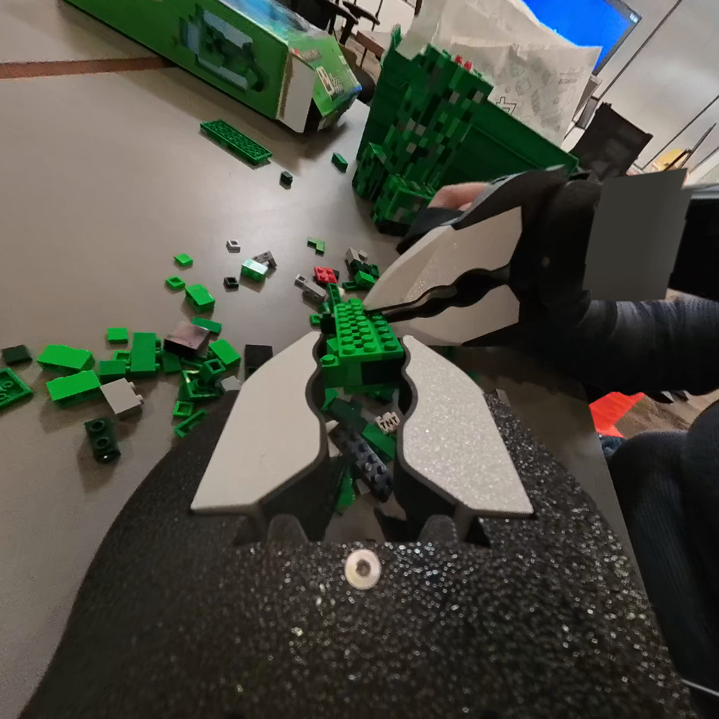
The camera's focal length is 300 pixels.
Distance of the spot at pixel x=225, y=97 from the lens? -> 375mm
What's the camera depth reading for the spot at pixel x=72, y=502? -> 116mm
I want to know how far the grey table at x=97, y=194 is from the camera. -> 206mm
Which is farther away in this picture, the small green brick assembly at x=365, y=338 or the instruction booklet at x=517, y=66? -> The instruction booklet
